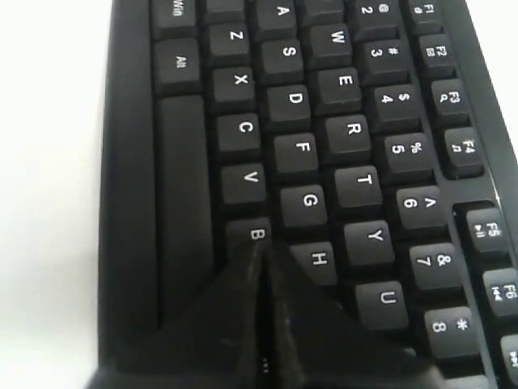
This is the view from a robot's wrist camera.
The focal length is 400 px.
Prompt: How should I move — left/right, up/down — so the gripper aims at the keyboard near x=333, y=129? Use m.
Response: The horizontal and vertical correction to target the keyboard near x=333, y=129 is 0.025 m right and 0.041 m up.

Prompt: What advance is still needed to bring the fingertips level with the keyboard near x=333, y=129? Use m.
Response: Along the tool axis, the keyboard near x=333, y=129 sits beyond the tool tip by 0.036 m.

